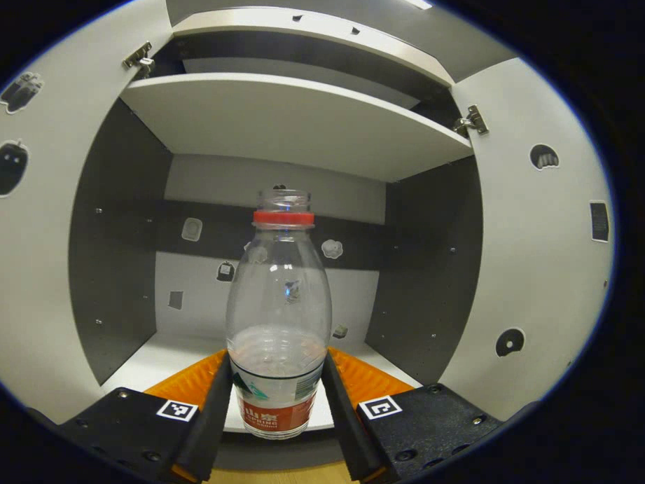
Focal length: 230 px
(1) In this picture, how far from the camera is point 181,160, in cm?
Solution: 36.5 centimeters.
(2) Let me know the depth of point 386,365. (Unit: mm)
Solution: 381 millimeters.
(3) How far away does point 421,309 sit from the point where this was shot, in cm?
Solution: 35.9 centimeters.
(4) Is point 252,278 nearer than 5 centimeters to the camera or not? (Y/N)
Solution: N.
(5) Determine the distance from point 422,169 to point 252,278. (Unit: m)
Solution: 0.415 meters.
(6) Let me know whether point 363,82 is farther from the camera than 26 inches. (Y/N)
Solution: N.
